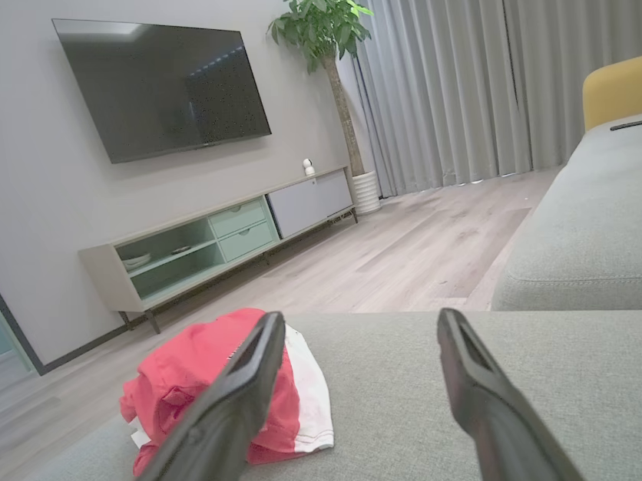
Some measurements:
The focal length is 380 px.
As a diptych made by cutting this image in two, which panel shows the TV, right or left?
Left
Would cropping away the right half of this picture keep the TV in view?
Yes
